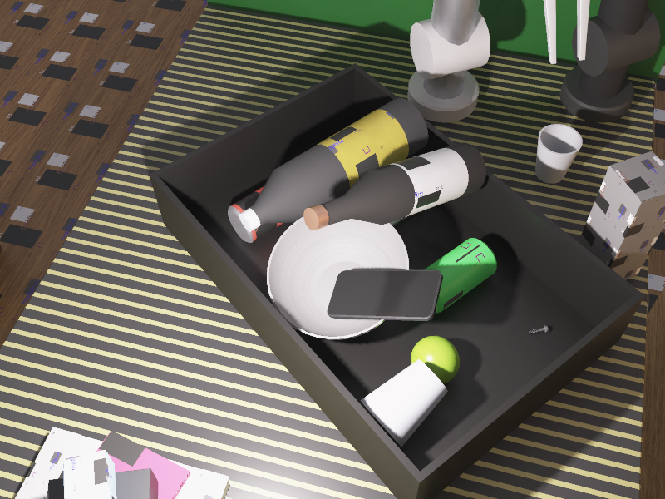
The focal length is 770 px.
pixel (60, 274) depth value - 46.7 inches.
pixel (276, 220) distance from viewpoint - 43.0 inches.
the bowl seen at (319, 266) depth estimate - 44.3 inches.
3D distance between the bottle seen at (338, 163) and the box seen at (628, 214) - 15.8 inches.
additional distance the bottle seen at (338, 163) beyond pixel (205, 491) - 5.7 inches.
